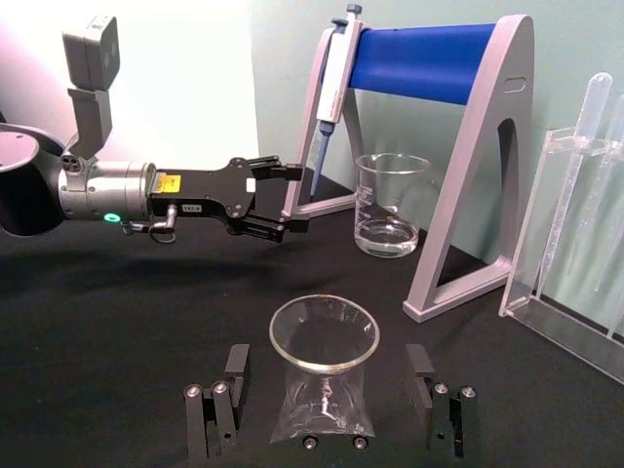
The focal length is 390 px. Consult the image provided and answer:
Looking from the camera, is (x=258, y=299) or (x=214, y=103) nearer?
(x=258, y=299)

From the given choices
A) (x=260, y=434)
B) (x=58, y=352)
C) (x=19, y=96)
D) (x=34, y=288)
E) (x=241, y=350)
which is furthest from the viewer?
(x=19, y=96)

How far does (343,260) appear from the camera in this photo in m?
0.488

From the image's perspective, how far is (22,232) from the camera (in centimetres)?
34.7

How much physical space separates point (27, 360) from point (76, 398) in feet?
0.255

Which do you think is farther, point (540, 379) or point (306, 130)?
point (306, 130)

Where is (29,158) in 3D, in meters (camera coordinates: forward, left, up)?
(0.318, 0.234, 0.063)

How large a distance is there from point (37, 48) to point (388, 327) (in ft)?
2.900

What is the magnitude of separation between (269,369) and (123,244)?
32.2 centimetres

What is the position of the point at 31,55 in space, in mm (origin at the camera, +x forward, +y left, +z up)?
(777, 567, 366)

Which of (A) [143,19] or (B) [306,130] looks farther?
(A) [143,19]

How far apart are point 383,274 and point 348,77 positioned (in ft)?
0.796

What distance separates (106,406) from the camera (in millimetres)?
294

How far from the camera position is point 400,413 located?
28.6 centimetres

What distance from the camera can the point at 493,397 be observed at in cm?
29.8

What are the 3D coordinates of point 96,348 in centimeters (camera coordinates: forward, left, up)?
(34.9, 19.6, -10.5)

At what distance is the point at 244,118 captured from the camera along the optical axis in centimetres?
101.1

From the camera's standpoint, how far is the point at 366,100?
24.48 inches

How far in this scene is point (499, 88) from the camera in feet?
1.020

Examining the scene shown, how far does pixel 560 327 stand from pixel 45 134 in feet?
1.706

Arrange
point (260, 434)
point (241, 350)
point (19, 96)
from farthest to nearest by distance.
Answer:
point (19, 96), point (260, 434), point (241, 350)

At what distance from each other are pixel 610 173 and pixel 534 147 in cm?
8.2

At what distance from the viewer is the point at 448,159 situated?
1.650 feet
